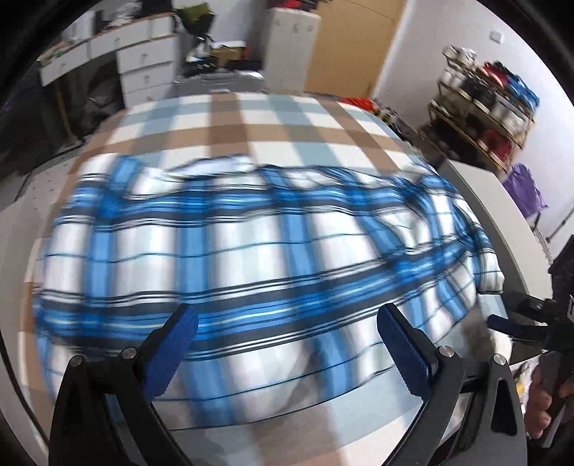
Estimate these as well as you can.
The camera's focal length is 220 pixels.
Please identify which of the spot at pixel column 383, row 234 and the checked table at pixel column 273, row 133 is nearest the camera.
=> spot at pixel column 383, row 234
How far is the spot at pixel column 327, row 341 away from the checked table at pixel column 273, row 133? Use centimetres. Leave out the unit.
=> 30.7
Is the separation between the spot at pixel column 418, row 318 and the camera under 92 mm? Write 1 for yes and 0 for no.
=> 0
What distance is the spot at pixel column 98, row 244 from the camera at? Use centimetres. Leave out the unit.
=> 12.9
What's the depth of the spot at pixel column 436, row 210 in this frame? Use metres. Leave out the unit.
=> 0.218
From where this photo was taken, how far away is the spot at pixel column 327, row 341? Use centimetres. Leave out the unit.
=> 14.9
